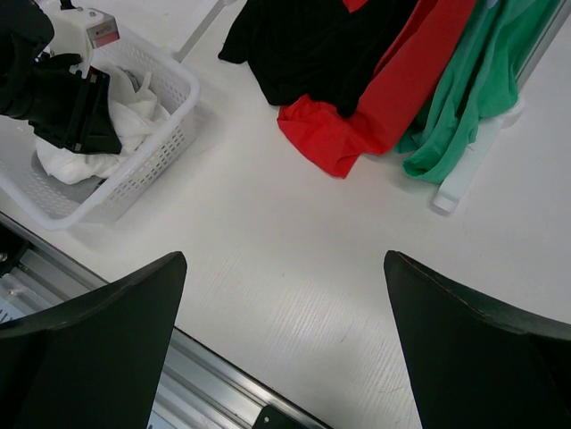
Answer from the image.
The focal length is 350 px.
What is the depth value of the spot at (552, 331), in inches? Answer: About 2.6 in.
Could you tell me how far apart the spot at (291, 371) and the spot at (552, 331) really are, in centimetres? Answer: About 38.4 cm.
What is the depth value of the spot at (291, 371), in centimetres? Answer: About 41.4 cm.
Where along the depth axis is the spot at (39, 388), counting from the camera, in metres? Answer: About 0.065 m.
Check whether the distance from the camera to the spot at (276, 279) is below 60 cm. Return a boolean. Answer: True
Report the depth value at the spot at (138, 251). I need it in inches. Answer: About 19.2 in.
